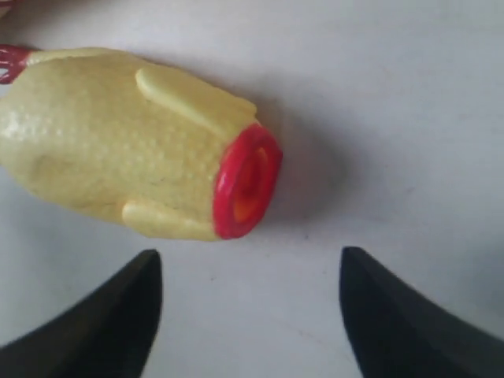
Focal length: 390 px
From this vantage point, how far off is the whole rubber chicken at column 116, row 137 in millimeters? A rough figure will do. Tell me briefly.
Answer:
148mm from the camera.
Looking at the image, is the whole rubber chicken at column 116, row 137 situated on the gripper's left or right? Tell me briefly.
Answer:
Confirmed: left.
In the camera's picture, would you move the gripper up or down to point at the whole rubber chicken at column 116, row 137? Answer in a sentence.
Answer:
Shift up.
